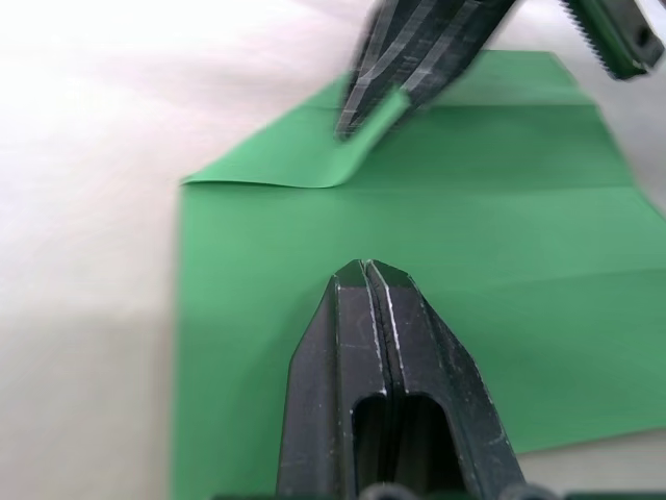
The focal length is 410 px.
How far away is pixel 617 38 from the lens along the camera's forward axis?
0.119m

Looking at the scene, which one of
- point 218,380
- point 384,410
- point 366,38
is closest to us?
point 384,410

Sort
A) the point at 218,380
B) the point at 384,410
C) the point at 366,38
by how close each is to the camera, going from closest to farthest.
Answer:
the point at 384,410 < the point at 218,380 < the point at 366,38

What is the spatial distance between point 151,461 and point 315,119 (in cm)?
10.0

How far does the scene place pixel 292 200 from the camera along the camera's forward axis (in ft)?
0.372

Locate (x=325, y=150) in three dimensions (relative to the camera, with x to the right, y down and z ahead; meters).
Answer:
(-0.002, -0.030, 0.123)

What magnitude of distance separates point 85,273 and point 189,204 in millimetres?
29

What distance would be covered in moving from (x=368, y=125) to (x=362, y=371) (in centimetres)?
7.5

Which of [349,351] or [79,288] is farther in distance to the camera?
[79,288]

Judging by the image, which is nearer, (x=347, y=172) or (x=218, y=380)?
(x=218, y=380)

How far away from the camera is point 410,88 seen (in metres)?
0.111

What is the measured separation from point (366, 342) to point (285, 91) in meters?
0.102

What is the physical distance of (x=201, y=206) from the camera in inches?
4.21

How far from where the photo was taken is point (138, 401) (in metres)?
0.080

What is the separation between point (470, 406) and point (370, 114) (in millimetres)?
83

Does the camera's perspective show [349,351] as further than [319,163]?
No

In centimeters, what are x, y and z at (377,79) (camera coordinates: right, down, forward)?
(1.2, -4.6, 11.2)

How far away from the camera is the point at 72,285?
9.2cm

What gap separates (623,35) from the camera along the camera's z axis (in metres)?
0.118

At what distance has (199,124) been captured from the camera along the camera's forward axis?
0.410 ft

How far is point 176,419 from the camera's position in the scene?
80 millimetres

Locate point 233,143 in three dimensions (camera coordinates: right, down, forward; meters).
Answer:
(-0.029, -0.031, 0.120)
